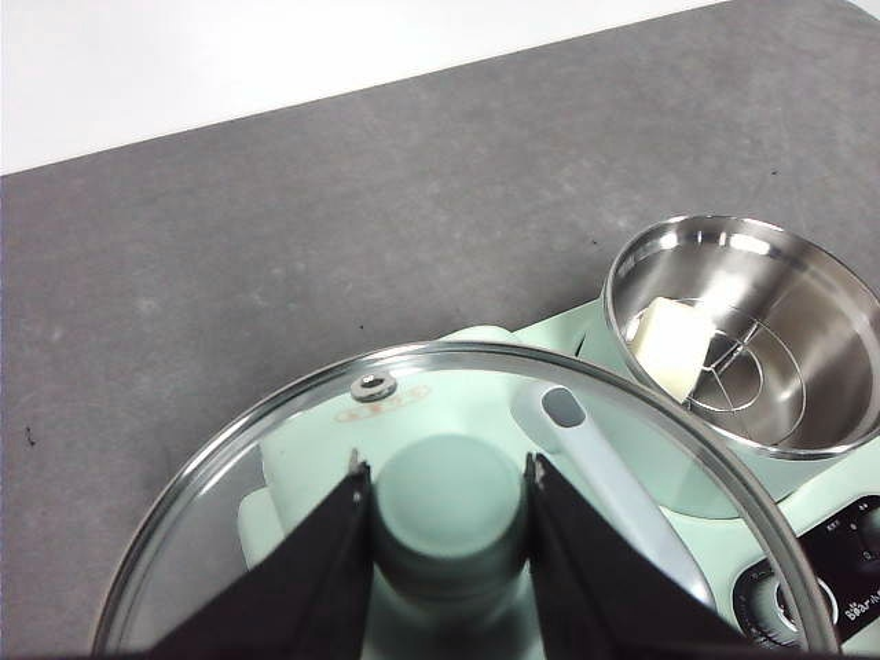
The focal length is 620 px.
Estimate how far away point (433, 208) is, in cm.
56.8
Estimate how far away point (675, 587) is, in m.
0.077
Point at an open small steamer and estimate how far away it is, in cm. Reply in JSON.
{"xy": [825, 413], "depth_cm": 36.5}
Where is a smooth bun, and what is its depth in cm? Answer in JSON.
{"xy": [670, 347], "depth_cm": 34.6}
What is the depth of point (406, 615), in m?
0.115
